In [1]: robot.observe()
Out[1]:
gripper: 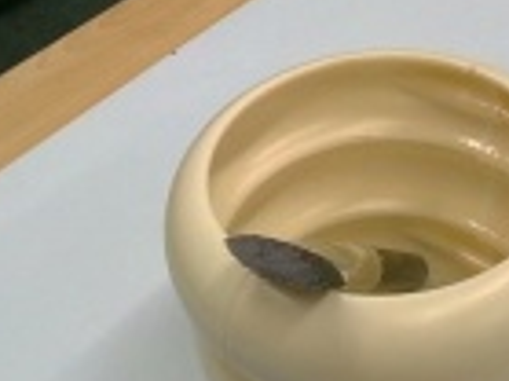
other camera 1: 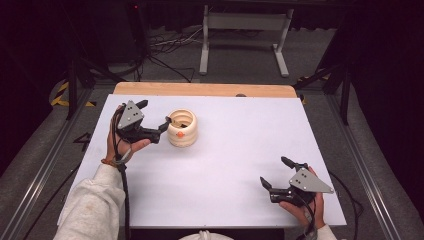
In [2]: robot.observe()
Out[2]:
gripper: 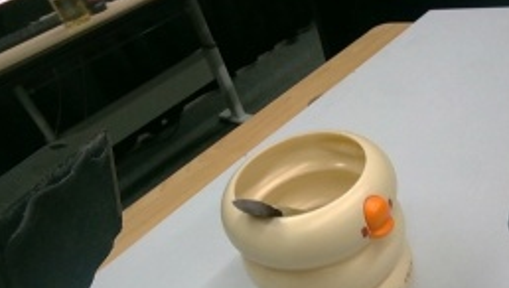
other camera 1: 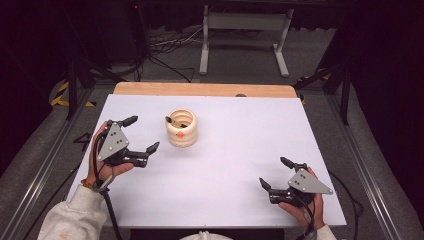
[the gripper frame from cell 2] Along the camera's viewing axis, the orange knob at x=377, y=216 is 21 cm out.
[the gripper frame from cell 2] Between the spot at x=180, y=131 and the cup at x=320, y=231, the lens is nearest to the cup at x=320, y=231.
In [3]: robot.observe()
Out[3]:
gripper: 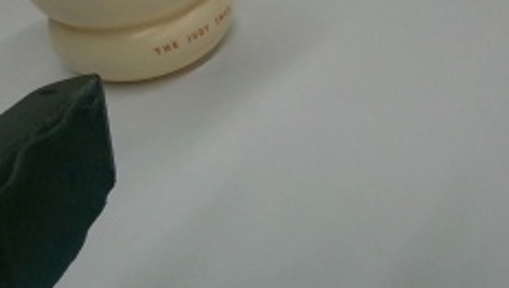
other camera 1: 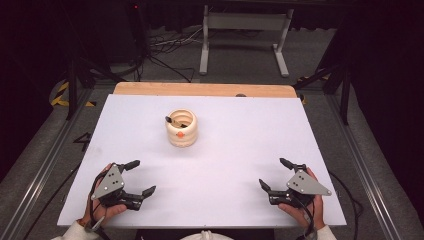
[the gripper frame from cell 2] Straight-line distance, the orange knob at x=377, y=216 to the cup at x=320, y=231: 3 cm.
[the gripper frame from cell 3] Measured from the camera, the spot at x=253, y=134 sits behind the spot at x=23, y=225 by 14 cm.
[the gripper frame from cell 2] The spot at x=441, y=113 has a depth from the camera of 42 cm.
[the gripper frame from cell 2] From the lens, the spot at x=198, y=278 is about 34 cm away.
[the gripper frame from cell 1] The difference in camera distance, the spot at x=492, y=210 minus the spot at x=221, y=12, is -23 cm.
